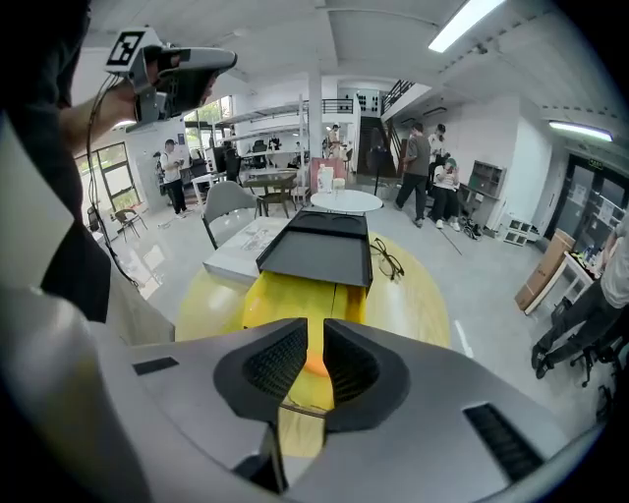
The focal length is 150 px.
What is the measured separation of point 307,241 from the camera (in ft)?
1.112

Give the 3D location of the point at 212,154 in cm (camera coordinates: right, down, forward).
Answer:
(-173.9, -157.9, 202.3)

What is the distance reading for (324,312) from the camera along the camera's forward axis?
0.826 ft

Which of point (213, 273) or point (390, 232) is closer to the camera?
point (213, 273)

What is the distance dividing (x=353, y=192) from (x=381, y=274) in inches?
39.05

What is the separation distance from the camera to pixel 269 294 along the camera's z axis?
276 mm

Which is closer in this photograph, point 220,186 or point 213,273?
point 213,273

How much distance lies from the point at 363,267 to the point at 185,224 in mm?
3685

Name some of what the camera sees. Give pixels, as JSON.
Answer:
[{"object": "orange handle", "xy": [314, 363]}]

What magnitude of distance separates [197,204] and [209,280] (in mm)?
4522

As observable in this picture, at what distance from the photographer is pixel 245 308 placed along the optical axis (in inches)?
8.89

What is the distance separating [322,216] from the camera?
42.2 centimetres

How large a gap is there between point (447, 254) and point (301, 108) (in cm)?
324.7

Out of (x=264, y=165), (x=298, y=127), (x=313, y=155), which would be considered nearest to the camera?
(x=298, y=127)

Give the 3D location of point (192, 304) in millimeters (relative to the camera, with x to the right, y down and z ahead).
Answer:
(-270, 125, 264)

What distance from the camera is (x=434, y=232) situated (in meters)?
2.031

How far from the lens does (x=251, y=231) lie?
43.6 centimetres

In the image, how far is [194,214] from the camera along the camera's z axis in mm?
2928
